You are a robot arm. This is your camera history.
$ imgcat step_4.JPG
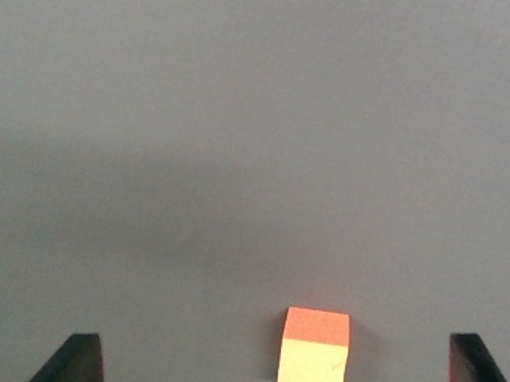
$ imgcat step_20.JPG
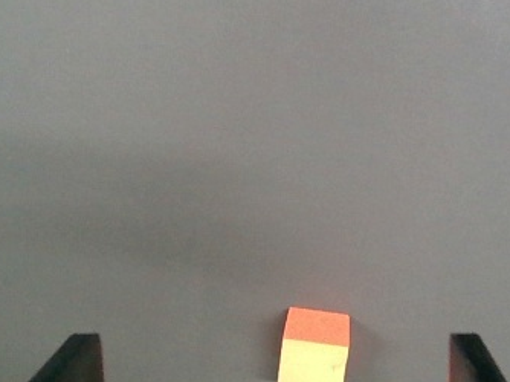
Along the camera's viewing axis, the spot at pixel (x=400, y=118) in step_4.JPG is 20.9 inches out.
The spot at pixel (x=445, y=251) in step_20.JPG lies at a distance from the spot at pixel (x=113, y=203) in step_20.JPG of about 12.8 inches.
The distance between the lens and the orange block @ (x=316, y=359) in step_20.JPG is 21.6 inches.
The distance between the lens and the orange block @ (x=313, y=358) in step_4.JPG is 21.6 inches.
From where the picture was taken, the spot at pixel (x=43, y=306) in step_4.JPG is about 25.1 inches away.
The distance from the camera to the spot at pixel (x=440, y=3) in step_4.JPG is 19.6 inches.
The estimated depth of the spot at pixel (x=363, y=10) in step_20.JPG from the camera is 20.1 inches.
